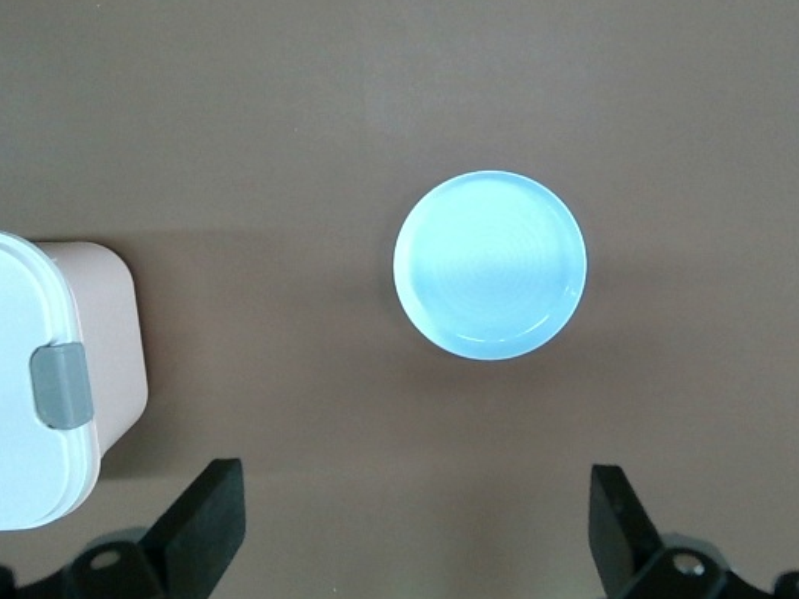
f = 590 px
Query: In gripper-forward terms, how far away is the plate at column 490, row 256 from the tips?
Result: 42.1 cm
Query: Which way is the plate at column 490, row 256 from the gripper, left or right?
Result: right
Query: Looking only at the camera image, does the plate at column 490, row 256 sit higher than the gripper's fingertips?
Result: yes
